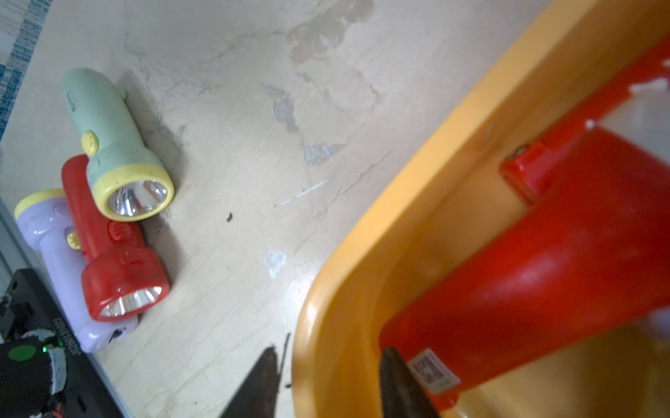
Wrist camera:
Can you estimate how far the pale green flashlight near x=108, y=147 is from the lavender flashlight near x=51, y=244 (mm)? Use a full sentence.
The actual distance between the lavender flashlight near x=51, y=244 and the pale green flashlight near x=108, y=147 is close to 93 mm.
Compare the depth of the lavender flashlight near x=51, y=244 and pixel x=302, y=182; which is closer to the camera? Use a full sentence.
Out of the lavender flashlight near x=51, y=244 and pixel x=302, y=182, closest to the camera is pixel x=302, y=182.
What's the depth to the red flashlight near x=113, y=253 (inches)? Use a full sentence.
The red flashlight near x=113, y=253 has a depth from the camera of 6.8 in.
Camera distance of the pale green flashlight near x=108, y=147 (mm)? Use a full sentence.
The pale green flashlight near x=108, y=147 is at a depth of 174 mm.
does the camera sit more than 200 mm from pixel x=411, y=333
No
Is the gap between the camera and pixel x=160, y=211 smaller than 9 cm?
No
